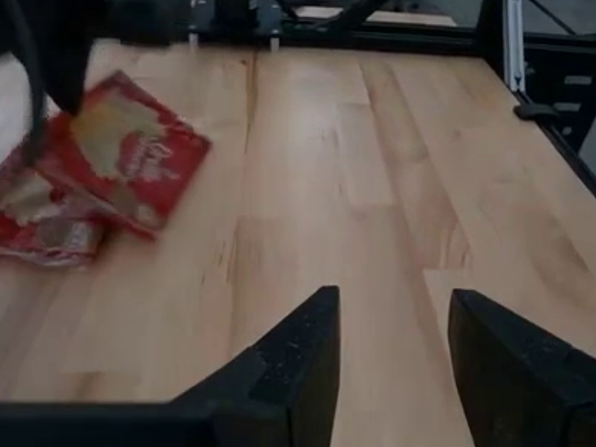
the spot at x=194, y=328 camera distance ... 31.5 cm
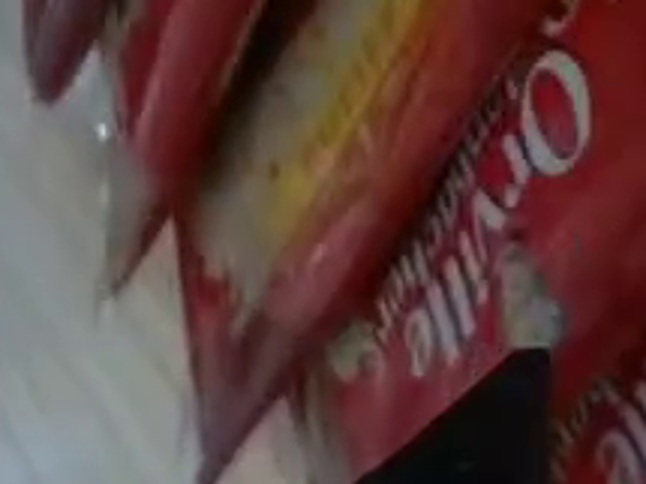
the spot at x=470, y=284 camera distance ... 13.9 cm
